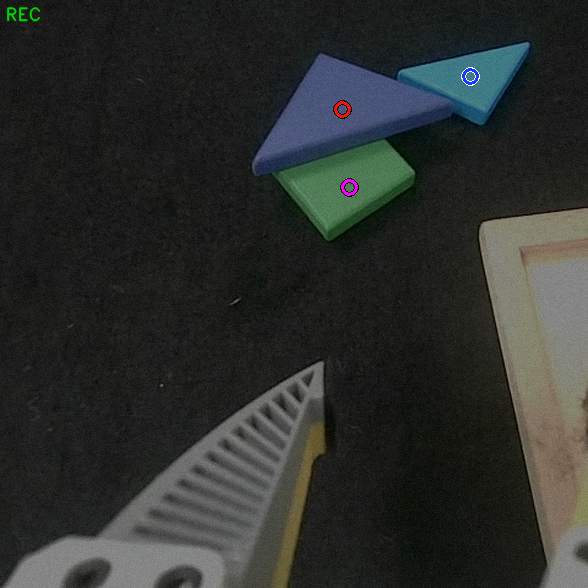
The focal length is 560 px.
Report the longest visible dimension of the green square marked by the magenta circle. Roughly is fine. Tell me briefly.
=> close to 4 centimetres
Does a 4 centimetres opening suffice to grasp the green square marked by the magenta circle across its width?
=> Yes.
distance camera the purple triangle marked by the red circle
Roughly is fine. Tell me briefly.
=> 17 centimetres or so.
